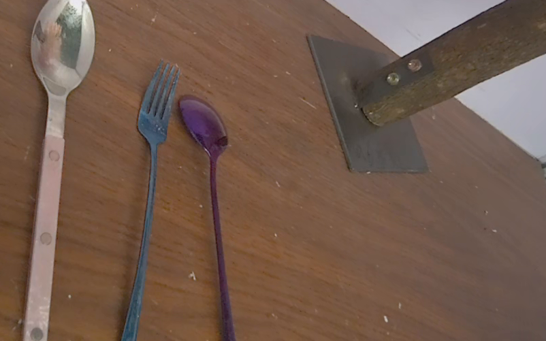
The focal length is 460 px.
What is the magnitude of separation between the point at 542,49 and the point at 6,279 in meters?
0.460

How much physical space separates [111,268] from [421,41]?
0.539m

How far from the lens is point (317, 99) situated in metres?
0.528

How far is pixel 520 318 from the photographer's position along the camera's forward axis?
0.663m

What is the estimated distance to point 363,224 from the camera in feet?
1.639

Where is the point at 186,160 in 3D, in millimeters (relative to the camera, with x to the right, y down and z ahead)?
(-67, -6, 348)

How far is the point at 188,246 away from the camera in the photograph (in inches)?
12.80

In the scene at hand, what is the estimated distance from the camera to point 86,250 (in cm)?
26.6

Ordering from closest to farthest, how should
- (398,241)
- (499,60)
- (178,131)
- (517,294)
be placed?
(178,131) < (499,60) < (398,241) < (517,294)

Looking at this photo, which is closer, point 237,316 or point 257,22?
point 237,316

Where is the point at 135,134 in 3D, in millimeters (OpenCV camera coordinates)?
(-101, -24, 325)

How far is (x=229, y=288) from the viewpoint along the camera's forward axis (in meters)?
0.340

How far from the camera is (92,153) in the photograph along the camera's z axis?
0.956 feet

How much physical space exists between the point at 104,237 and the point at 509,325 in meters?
0.521

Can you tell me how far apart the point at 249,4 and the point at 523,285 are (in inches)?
19.22

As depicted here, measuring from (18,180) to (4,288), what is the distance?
0.060m

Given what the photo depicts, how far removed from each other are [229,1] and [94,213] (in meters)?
0.276

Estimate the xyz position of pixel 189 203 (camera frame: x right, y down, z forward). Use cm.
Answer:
(-6.3, 2.4, 33.9)

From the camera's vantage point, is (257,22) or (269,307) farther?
(257,22)

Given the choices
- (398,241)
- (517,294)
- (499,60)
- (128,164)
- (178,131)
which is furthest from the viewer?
(517,294)

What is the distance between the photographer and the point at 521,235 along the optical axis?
2.528ft

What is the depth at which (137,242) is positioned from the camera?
29.5cm

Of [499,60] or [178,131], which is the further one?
[499,60]
